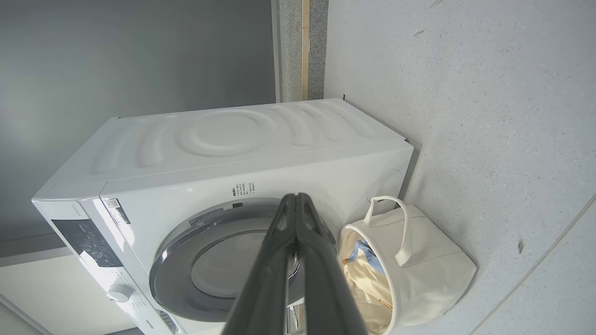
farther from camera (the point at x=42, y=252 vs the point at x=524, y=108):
point at x=42, y=252
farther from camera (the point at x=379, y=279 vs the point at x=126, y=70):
point at x=126, y=70
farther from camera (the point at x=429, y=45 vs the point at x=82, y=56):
point at x=82, y=56
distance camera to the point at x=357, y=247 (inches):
21.1
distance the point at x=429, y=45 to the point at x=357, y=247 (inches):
19.3
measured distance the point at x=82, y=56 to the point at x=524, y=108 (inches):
55.5
